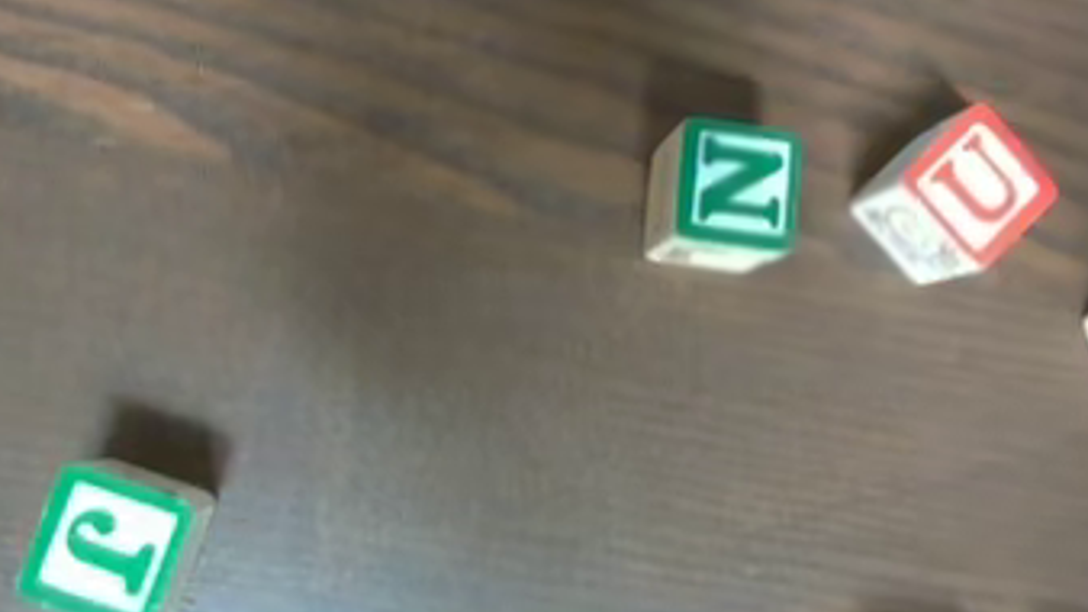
Q1. Can you tell how far the cube at [960, 198] is from the camera?
(A) 42.7 cm
(B) 25.1 cm
(C) 72.9 cm
A1. B

Q2. gripper aperture needed for the cube at [960, 198]?
(A) 5.9 cm
(B) 4.0 cm
(C) 12.6 cm
(D) 8.6 cm
A2. B

